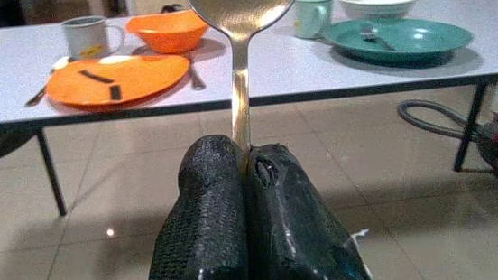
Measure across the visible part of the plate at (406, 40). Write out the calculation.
Real span ≈ 21.5 cm
Edge pixels: (330, 42), (471, 39)
Apparent span = sqrt((471 - 330)^2 + (42 - 39)^2) = 141 px
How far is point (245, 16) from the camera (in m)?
0.118
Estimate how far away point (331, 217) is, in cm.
6.6
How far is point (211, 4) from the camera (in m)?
0.118
